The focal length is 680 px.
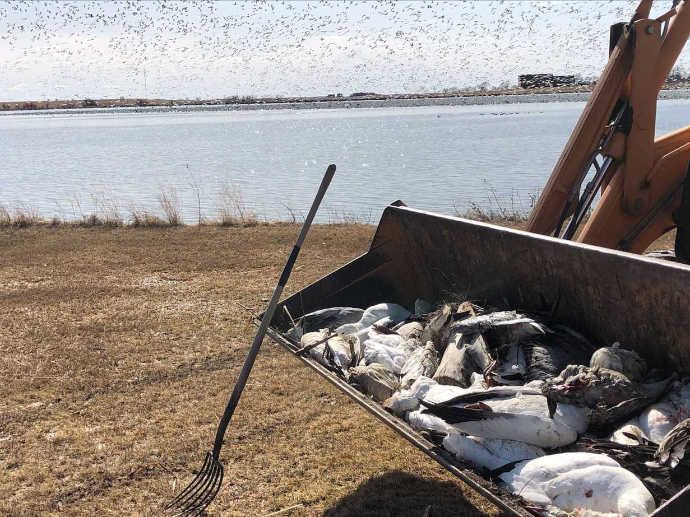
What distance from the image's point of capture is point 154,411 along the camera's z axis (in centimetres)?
496

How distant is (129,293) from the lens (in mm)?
8198

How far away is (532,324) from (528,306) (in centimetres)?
48

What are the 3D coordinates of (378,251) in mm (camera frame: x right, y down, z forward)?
(241, -52, 4893)

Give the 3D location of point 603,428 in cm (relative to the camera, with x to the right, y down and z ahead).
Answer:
(107, 70, 282)

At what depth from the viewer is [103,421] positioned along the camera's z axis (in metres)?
4.80

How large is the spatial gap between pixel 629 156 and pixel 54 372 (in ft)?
15.3

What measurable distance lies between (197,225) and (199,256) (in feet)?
10.8

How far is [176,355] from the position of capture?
20.0ft

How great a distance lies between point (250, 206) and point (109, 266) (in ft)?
26.8

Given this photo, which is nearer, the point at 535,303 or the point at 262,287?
the point at 535,303

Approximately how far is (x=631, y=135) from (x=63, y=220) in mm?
12772

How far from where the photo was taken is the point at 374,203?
17495 mm

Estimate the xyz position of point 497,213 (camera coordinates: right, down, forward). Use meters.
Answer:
(3.01, -0.90, 13.51)

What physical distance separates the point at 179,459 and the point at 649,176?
11.0 feet

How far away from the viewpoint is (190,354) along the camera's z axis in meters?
6.13

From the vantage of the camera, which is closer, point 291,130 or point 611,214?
point 611,214

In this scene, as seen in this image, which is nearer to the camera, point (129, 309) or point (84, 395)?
point (84, 395)

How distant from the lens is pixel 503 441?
8.85 feet

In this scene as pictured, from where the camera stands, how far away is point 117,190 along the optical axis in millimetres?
22161

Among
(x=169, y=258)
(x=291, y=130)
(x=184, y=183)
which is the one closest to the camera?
(x=169, y=258)

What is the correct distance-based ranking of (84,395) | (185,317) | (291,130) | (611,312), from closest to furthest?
(611,312)
(84,395)
(185,317)
(291,130)

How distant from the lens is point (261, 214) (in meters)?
16.4
